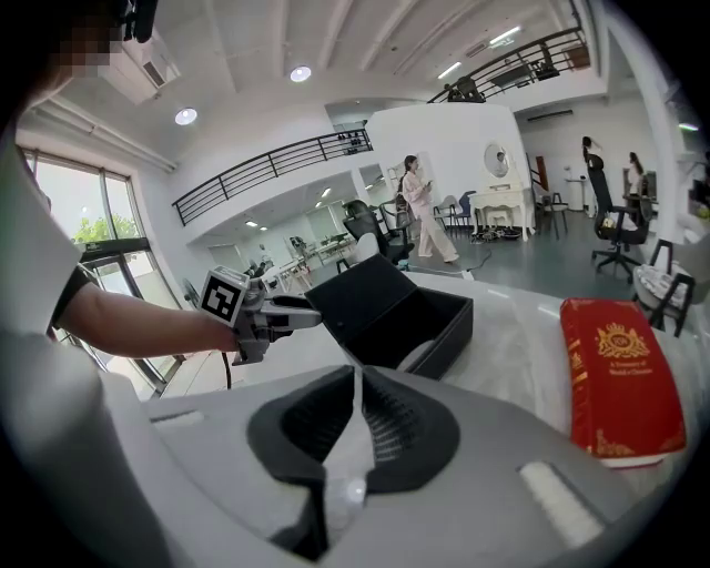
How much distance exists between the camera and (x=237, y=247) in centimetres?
624.6

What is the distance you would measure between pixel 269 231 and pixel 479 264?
24.239ft

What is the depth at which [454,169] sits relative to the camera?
2.760 m

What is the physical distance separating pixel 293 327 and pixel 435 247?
10.496 feet

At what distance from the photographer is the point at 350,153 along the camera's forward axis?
4624mm

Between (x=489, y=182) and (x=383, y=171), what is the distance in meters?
3.328

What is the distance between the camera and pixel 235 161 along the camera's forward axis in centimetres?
346.5

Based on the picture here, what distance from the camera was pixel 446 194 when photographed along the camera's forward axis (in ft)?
10.706

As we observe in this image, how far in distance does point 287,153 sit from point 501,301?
219.32 inches

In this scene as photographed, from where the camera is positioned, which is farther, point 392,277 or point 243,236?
point 243,236

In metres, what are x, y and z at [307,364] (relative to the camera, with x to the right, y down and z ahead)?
(-0.125, 0.212, 0.401)

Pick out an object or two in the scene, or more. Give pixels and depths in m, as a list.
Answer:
- box [416,322]: 0.353 m

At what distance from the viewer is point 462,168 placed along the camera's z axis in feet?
8.529

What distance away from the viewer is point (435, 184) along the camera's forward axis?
11.025 feet

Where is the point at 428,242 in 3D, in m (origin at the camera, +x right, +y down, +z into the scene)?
(1.209, -0.670, 2.603)

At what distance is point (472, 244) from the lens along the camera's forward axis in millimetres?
2462

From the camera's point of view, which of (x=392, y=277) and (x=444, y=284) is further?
(x=444, y=284)

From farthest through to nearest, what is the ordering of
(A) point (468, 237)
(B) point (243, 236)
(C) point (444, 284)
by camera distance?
(B) point (243, 236)
(A) point (468, 237)
(C) point (444, 284)
